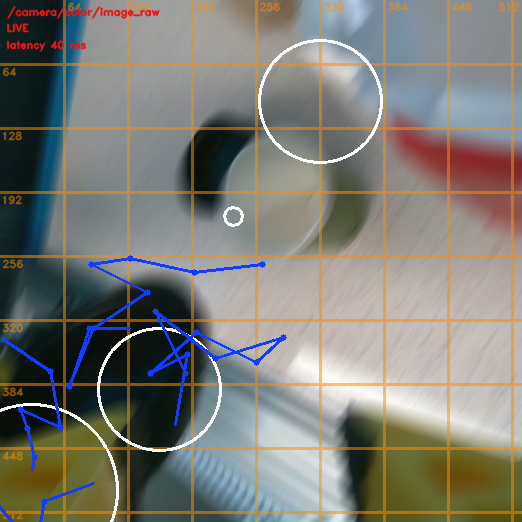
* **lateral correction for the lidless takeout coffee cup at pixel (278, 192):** right
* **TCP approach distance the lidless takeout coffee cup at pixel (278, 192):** 11.5 in
